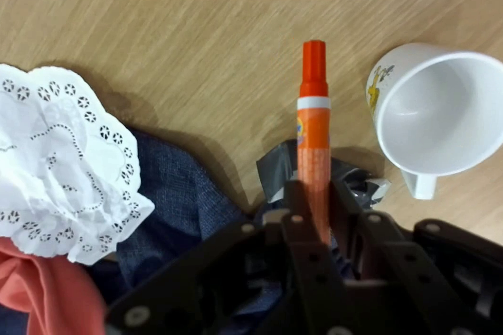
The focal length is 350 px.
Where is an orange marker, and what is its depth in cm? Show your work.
Location: (315, 101)
Edge pixels: (298, 142), (329, 142)
Size in the image = 329 - 298 = 31 px
True size ≈ 1.5 cm
Distance from the camera = focal length * true size / size in the image = 350 * 1.5 / 31 = 16.9 cm
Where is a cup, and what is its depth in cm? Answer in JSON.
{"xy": [443, 93], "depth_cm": 31.3}
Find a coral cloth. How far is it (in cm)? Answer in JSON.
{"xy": [44, 286], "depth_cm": 39.1}
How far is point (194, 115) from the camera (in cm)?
35.1
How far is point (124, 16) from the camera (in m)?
0.310
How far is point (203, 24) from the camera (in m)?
0.309
